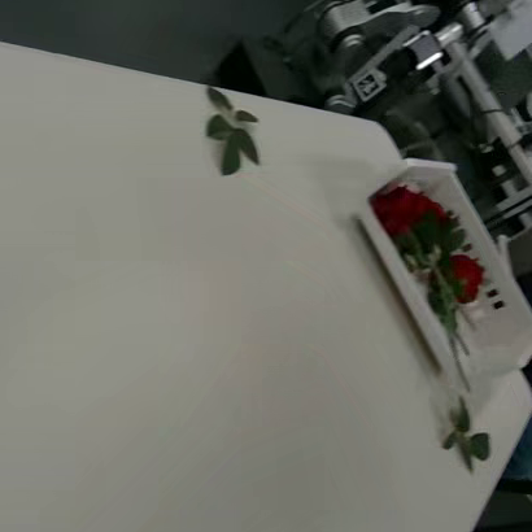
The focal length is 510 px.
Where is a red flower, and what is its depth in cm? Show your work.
Position in the image: (467, 273)
Edge pixels: (464, 254), (473, 300)
Size in the image = sqrt((473 - 464)**2 + (300 - 254)**2) = 47 px
True size ~ 8.7 cm
Distance = focal length * true size / size in the image = 510 * 8.7 / 47 = 94.4 cm
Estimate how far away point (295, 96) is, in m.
2.38
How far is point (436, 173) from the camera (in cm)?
92.2
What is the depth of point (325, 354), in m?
0.64
